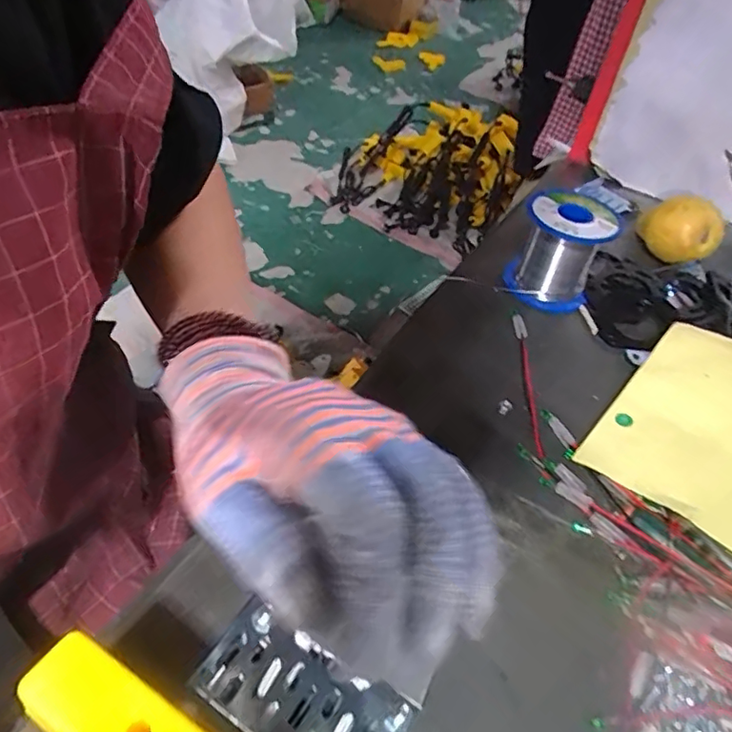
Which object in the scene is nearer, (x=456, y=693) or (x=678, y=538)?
(x=456, y=693)

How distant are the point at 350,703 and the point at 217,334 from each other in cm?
15.7

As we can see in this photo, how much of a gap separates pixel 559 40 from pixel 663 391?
0.915m

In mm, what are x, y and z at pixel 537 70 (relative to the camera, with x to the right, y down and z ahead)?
(323, -559, 1054)

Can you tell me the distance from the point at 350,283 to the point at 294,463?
1483mm

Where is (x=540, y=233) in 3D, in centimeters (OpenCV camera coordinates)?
(12.5, -9.4, 39.9)

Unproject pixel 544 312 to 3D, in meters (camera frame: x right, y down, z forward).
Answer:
(0.133, -0.040, 0.415)

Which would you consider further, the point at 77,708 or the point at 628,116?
the point at 628,116

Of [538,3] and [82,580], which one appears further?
[538,3]

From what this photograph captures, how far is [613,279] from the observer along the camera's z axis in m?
0.441

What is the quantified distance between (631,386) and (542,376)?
0.053m

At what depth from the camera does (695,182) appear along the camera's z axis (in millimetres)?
586

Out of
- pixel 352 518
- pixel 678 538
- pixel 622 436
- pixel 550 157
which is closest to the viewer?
pixel 352 518

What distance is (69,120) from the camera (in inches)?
7.83

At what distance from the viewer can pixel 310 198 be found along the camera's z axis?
1976mm

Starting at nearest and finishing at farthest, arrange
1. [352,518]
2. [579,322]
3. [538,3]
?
[352,518] → [579,322] → [538,3]

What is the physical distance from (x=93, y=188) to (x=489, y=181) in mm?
1759

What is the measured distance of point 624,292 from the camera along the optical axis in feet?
1.422

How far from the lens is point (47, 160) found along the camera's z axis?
195mm

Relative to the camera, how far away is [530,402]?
346 millimetres

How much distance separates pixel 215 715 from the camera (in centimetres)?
18.0

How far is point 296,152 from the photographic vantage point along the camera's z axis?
224.1 centimetres

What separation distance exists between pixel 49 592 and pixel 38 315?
0.521 feet
